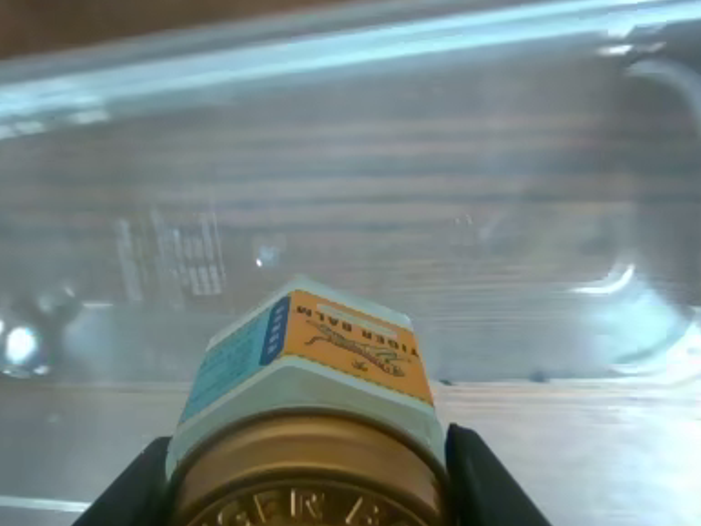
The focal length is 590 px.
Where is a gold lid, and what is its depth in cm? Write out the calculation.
Pixel: (310, 503)
Edge pixels: (177, 497), (443, 497)
Span in pixels = 443 − 177 = 266 px
True span ≈ 3.3 cm
Distance = focal length × true span ÷ span in pixels = 590 × 3.3 ÷ 266 = 7.3 cm
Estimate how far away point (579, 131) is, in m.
0.184
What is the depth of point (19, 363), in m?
0.262
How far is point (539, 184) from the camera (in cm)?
19.1
